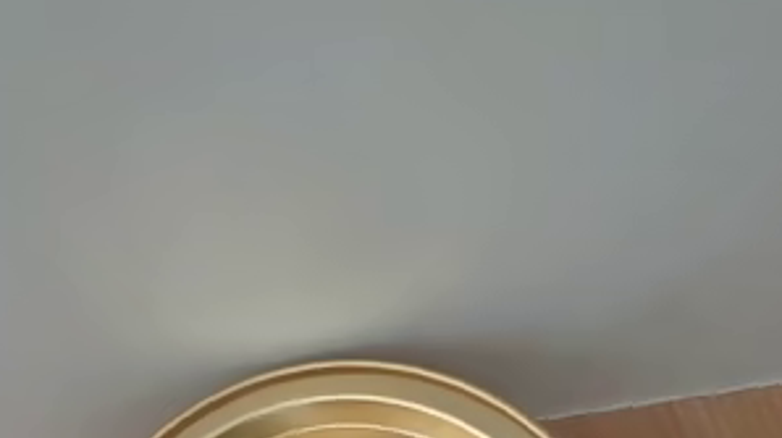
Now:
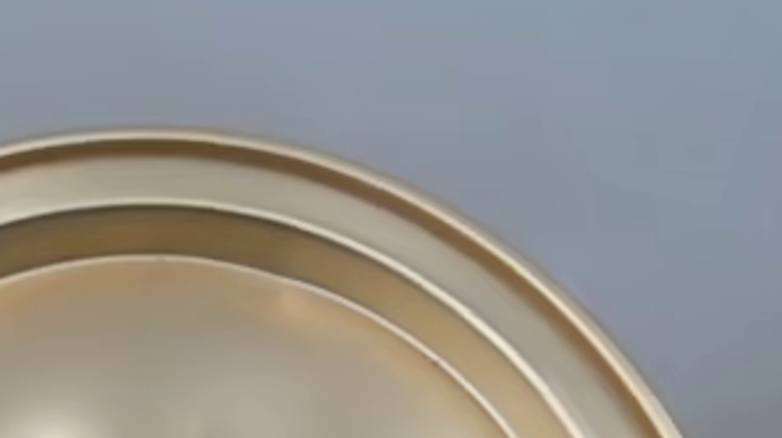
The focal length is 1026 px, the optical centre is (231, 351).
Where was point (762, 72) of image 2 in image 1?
out of view
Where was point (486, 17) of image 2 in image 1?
out of view
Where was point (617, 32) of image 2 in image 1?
out of view
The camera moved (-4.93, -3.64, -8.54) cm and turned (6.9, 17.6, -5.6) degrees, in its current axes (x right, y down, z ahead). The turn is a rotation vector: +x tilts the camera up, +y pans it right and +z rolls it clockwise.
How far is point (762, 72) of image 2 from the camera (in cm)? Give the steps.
In image 1: out of view, so can't triangulate
Estimated depth ≈ 22.2 cm
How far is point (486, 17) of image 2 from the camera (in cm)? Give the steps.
In image 1: out of view, so can't triangulate
Estimated depth ≈ 20.4 cm
